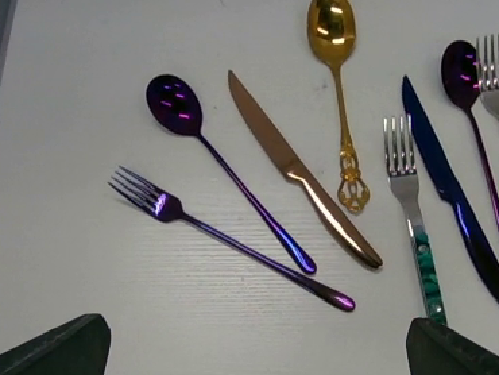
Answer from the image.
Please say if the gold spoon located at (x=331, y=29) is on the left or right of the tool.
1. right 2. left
1

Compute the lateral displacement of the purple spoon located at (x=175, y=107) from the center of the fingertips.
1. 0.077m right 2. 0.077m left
2

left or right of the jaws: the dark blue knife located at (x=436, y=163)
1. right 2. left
1

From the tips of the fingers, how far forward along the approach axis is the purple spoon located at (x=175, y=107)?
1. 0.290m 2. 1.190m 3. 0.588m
1

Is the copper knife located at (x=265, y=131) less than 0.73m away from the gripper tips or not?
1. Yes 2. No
1

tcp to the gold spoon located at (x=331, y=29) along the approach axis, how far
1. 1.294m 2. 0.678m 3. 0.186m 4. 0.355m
4

